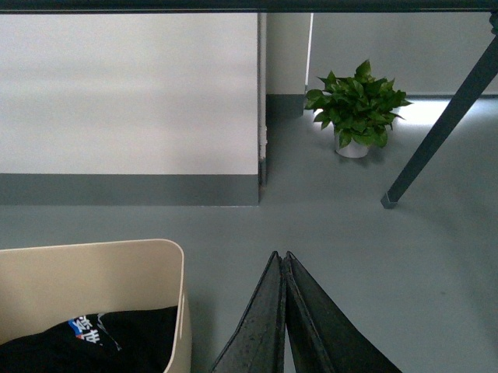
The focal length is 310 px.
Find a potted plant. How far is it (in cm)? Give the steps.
Position in the image: (359, 102)
Edge pixels: (333, 125), (393, 81)
Size in the image = sqrt((393 - 333)^2 + (125 - 81)^2) = 74 px
Actual size: about 30.4 cm
Depth = focal length * actual size / size in the image = 310 * 30.4 / 74 = 127.4 cm
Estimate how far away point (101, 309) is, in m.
0.60
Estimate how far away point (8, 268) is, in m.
0.51
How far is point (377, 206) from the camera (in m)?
1.03
